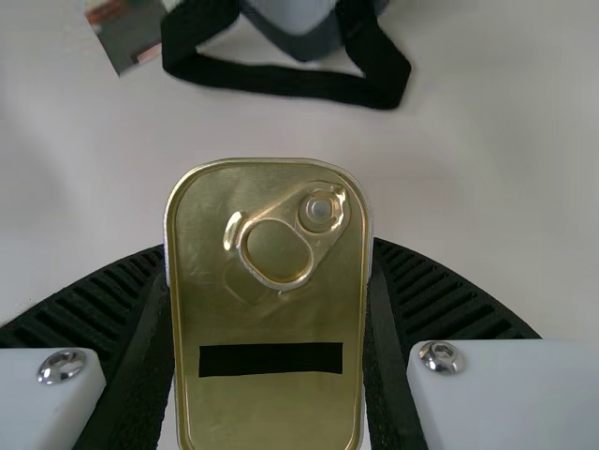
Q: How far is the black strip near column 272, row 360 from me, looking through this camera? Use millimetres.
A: About 99 mm.
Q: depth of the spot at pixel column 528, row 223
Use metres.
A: Approximately 0.241 m.
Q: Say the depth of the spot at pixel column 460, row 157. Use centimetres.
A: That's 25.3 cm.
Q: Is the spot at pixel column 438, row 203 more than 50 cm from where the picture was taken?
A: no
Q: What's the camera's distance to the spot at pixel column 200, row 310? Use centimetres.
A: 9.7 cm.
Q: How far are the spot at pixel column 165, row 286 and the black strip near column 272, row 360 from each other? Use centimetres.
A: Approximately 3.5 cm.
